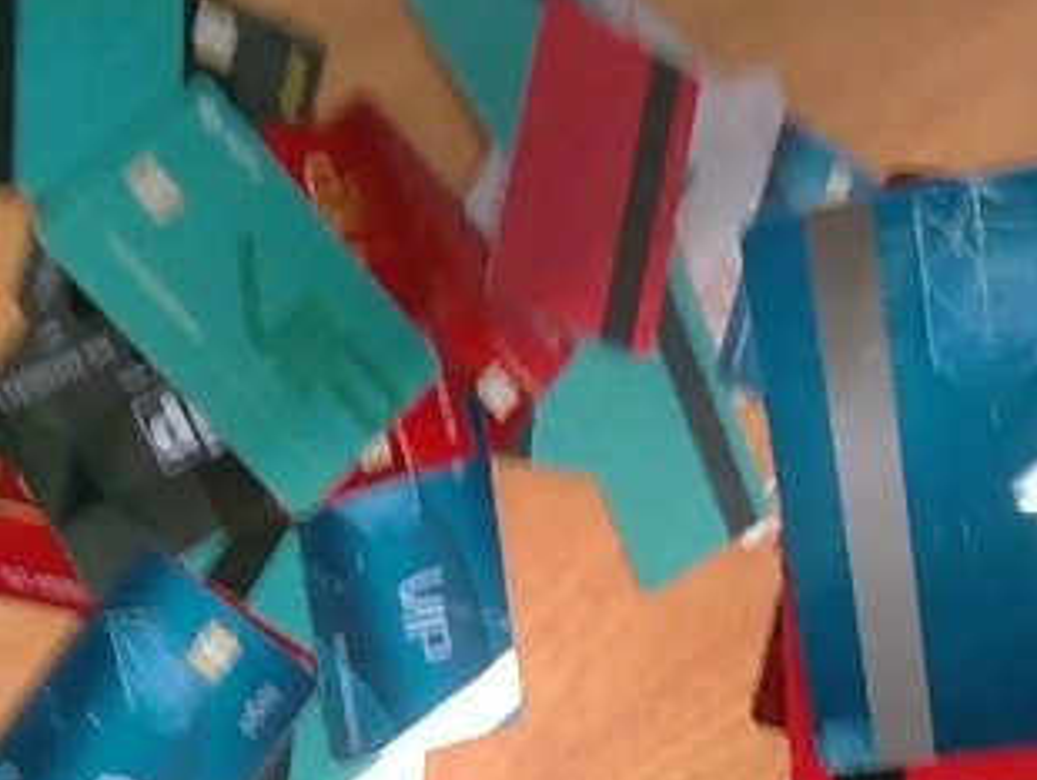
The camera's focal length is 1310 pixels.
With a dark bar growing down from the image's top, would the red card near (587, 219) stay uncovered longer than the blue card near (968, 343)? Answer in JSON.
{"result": "no"}
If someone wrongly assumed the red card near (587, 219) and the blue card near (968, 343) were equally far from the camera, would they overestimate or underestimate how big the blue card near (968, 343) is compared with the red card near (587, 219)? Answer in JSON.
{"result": "overestimate"}
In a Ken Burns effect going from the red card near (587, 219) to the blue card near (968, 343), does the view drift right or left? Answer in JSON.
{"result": "right"}
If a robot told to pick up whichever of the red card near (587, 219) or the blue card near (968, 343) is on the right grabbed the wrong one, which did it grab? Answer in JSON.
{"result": "the red card"}
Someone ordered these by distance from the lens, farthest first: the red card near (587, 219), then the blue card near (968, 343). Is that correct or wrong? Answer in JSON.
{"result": "correct"}
